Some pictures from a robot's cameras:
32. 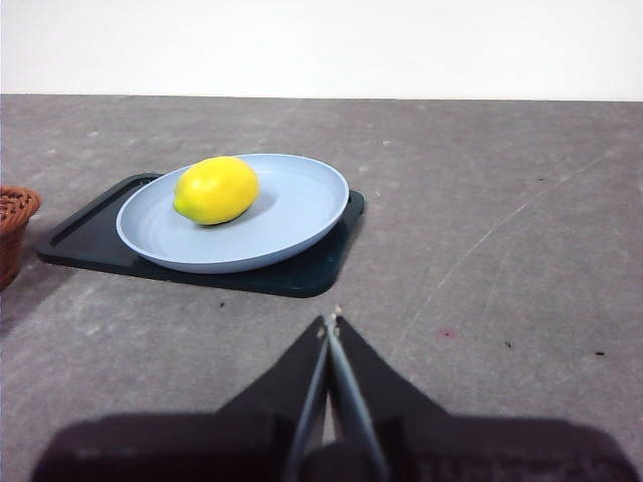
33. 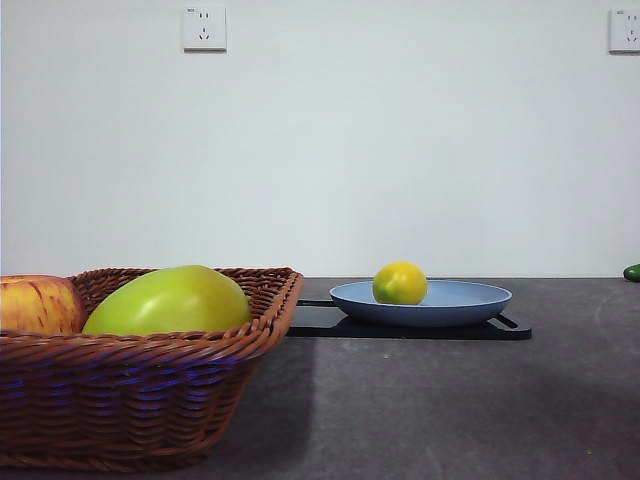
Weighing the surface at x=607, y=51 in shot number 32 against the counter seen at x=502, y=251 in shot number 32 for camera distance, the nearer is the counter seen at x=502, y=251 in shot number 32.
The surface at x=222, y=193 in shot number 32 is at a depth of 38cm.
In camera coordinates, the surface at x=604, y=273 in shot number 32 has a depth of 34cm.
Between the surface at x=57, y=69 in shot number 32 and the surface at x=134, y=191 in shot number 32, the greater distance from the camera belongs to the surface at x=57, y=69 in shot number 32.
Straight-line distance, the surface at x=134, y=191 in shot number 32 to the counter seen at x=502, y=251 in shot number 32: 37cm.
